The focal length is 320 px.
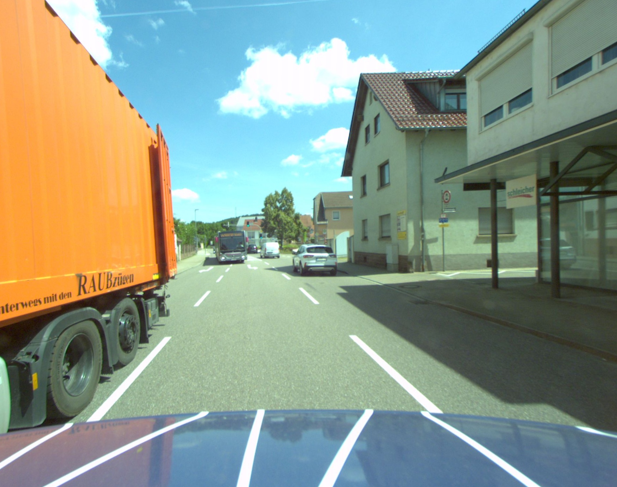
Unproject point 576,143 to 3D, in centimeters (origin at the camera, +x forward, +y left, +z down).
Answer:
(652, -462, -176)

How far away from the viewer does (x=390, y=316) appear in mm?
8210

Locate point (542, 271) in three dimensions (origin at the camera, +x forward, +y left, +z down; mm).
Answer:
(11094, -7040, 878)

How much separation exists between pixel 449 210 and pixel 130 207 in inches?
573

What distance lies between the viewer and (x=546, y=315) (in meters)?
7.72

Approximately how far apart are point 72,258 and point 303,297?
7991 millimetres

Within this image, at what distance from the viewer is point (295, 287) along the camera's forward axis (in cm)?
1263

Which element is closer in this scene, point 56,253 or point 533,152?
point 56,253

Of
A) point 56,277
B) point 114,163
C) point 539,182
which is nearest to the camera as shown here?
point 56,277

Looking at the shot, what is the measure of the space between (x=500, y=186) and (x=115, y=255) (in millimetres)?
11126

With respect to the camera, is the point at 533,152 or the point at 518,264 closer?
the point at 533,152

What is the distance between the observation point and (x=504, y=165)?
8.17 metres

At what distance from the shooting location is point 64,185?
9.21ft

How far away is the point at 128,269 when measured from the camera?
4265mm

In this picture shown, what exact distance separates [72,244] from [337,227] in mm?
47055

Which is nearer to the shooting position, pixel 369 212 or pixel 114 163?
pixel 114 163

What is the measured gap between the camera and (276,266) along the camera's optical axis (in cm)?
2483

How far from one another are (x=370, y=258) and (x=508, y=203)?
37.8 ft

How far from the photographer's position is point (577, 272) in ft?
32.9

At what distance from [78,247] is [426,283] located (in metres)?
12.6

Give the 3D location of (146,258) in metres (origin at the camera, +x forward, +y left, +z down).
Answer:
(5.05, 2.77, 0.25)

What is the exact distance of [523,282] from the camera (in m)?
13.1

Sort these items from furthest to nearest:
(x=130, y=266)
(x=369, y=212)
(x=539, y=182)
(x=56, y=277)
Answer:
1. (x=369, y=212)
2. (x=539, y=182)
3. (x=130, y=266)
4. (x=56, y=277)
